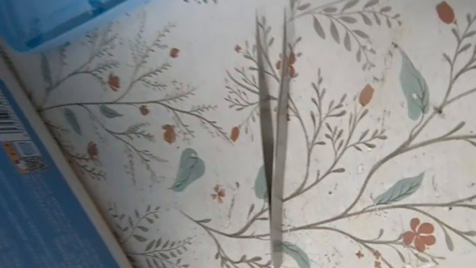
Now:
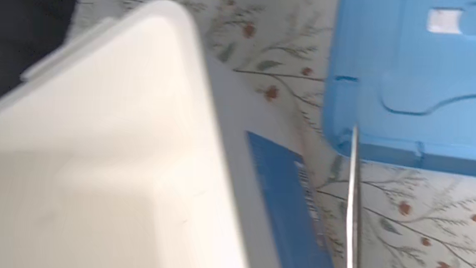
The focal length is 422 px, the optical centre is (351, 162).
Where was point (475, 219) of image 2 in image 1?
[174, 54]
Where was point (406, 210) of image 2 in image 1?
[116, 83]
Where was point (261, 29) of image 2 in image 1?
out of view
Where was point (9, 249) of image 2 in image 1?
out of view
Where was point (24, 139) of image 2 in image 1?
out of view
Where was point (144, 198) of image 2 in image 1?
out of view
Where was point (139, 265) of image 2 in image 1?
out of view
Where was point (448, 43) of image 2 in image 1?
out of view
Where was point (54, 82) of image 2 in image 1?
out of view
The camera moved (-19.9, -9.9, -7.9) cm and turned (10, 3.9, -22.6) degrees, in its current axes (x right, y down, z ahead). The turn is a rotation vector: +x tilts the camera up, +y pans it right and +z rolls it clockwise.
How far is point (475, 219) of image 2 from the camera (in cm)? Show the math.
In image 1: (174, 54)
Lens distortion: small, but non-square pixels can throw off triangulation
Depth: about 33.6 cm
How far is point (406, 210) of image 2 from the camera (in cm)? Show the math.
In image 1: (116, 83)
Lens distortion: small, but non-square pixels can throw off triangulation
Depth: about 35.7 cm
